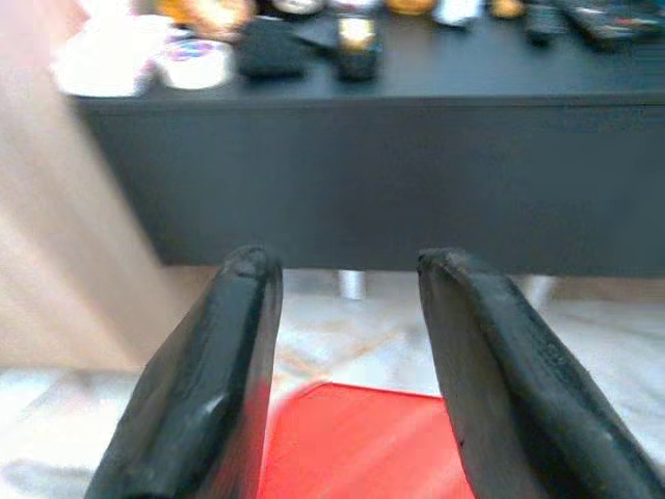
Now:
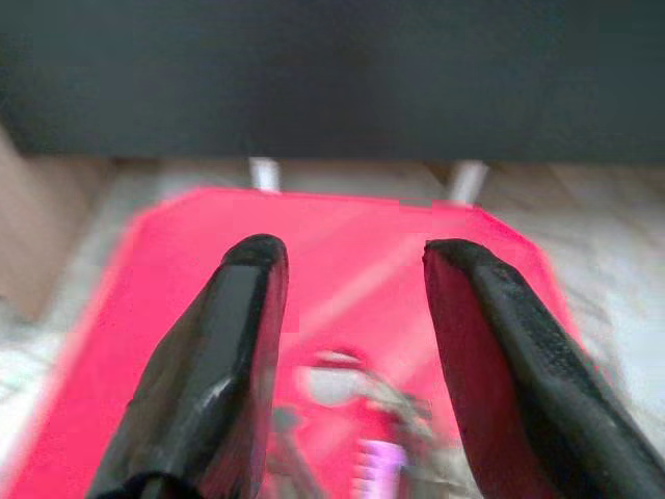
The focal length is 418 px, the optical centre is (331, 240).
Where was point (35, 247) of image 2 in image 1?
[172, 328]
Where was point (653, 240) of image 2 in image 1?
out of view
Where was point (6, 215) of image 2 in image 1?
[156, 310]
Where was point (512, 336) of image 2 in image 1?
on the gripper
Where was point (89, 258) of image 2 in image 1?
hidden
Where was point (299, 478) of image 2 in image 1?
out of view
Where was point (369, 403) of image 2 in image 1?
out of view
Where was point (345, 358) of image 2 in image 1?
out of view
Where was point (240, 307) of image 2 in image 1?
on the gripper
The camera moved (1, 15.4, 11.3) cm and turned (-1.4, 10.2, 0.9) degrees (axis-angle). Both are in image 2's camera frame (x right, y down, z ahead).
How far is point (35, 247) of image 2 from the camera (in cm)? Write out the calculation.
In image 1: (172, 328)
Lens distortion: small
Corrected for the turn = (172, 328) rotated by (1.4, -10.2, -0.9) degrees = (82, 328)
Disparity in y = 328 − 247 = 81 px
Pixels from centre = 328 − 240 = 88 px
Depth = (focal length × move down − pixels from centre × move ahead) / disparity = (418 × 15.4 − 88 × 11.3) / 81 = (6437.2 − 994.4) / 81 = 5442.8 / 81 = 67.2 cm
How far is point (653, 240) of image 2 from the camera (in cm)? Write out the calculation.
In image 1: out of view, so can't triangulate
Depth ≈ 88.3 cm
